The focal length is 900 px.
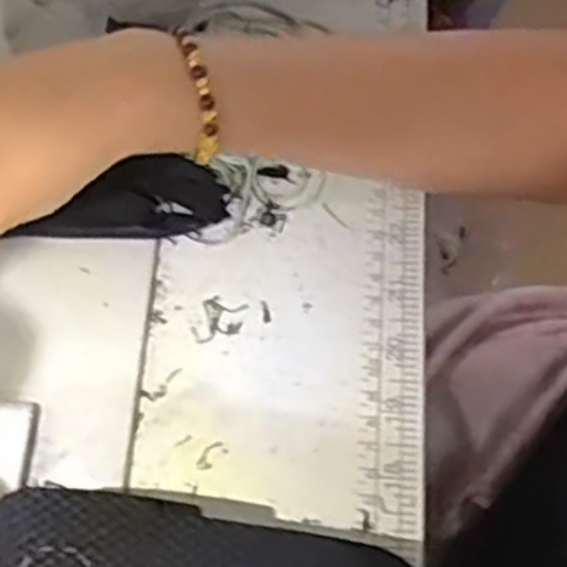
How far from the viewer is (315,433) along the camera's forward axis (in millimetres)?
365

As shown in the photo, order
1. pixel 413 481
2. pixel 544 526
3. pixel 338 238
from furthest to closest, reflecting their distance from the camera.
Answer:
pixel 544 526 → pixel 338 238 → pixel 413 481

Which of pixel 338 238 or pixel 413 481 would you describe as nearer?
pixel 413 481

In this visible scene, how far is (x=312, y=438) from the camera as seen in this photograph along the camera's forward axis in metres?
0.364

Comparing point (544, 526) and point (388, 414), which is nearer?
point (388, 414)

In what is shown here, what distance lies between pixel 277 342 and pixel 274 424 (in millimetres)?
34

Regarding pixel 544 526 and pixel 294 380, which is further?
pixel 544 526

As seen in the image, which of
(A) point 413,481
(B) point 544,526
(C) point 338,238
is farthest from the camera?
(B) point 544,526

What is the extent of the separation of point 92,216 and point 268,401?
0.110 meters

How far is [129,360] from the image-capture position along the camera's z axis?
1.236 ft

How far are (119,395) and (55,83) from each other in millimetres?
136

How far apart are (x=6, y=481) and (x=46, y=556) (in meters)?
0.058

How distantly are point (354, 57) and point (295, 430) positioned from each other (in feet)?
0.489

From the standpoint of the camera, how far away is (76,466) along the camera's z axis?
359 mm

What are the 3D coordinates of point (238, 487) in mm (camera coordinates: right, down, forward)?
(-18, 80, 359)

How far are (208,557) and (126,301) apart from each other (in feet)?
0.414

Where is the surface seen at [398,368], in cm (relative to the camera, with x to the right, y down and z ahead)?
(4.7, 3.5, 37.0)

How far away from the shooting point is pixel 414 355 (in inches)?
14.63

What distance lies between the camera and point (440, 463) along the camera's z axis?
53.9cm

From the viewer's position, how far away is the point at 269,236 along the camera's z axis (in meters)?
0.396

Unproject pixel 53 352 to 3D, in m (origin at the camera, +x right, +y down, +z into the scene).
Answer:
(-0.096, 0.029, 0.376)

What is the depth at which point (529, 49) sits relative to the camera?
36.6cm

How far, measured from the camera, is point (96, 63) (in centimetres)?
30.4
